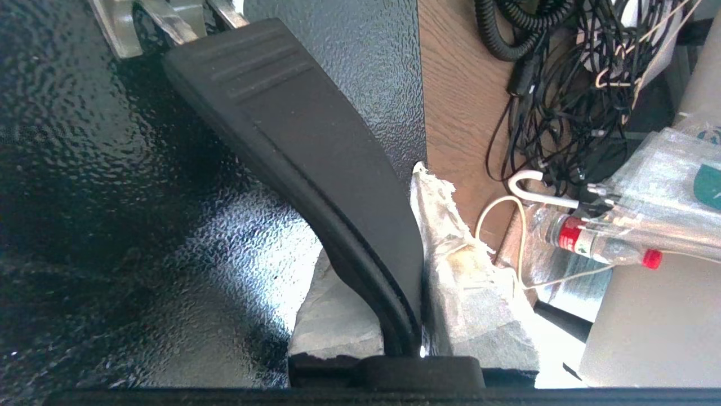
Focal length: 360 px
The point at (669, 269) lies at roughly 22.1 inches from the camera.
Between the point at (650, 161) and the point at (95, 243), the lens is nearest to the point at (95, 243).
Of the point at (694, 213) and the point at (125, 216), the lower depth value goes to the point at (125, 216).
The 3D distance between the point at (694, 213) and the point at (698, 173) comes to 2.0 inches.
Seen from the camera, the point at (698, 173) lies at a depth of 17.9 inches.
The point at (693, 218) sits 18.2 inches from the camera.
